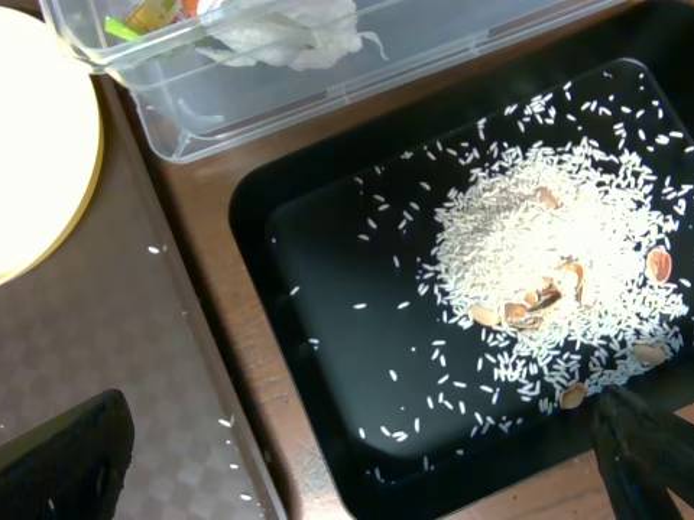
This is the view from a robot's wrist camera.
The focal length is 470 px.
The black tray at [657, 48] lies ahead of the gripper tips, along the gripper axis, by 22.0 cm.
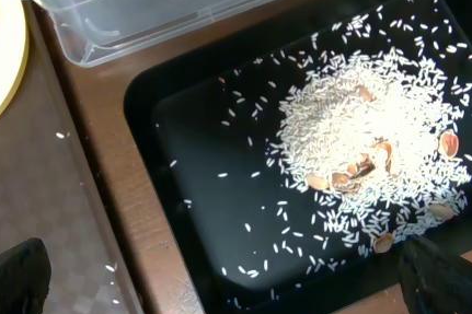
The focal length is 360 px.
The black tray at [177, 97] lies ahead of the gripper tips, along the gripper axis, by 19.0 cm.
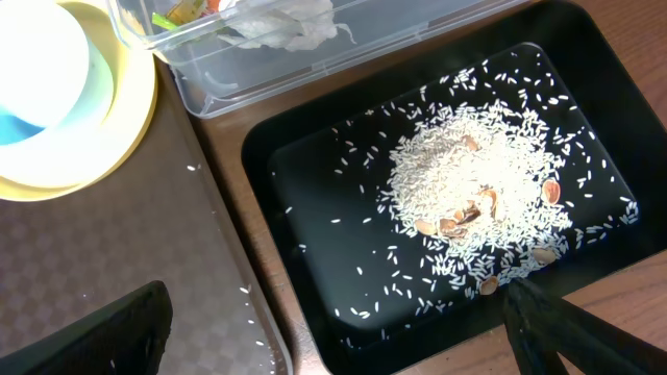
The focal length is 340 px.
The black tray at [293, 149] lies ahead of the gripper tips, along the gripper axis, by 19.0 cm.
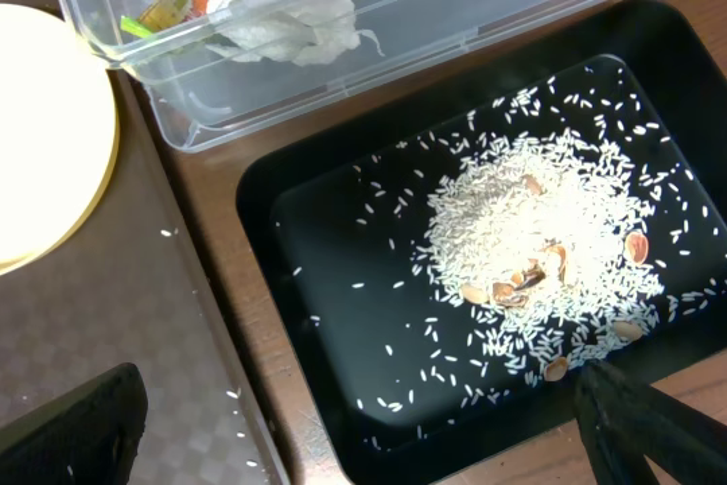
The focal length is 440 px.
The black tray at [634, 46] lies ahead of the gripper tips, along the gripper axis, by 22.0 cm.
